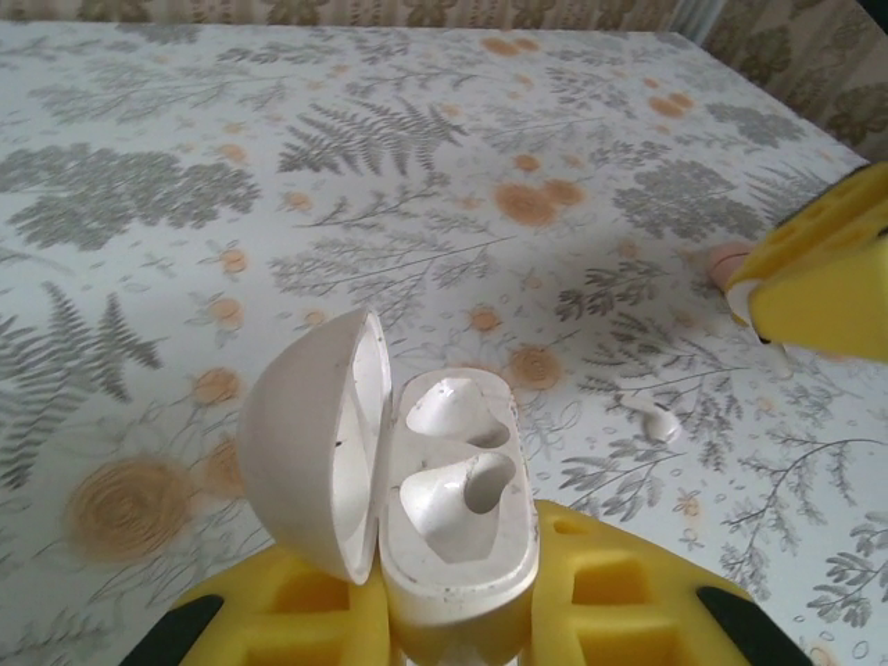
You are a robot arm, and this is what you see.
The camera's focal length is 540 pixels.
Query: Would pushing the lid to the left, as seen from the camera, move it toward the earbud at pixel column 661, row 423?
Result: No.
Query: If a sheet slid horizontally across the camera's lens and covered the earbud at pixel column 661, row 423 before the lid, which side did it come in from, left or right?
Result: Right.
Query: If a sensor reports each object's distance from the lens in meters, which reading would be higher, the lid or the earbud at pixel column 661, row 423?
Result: The earbud.
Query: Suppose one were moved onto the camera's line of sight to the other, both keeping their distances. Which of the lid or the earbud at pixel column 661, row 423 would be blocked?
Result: The earbud.
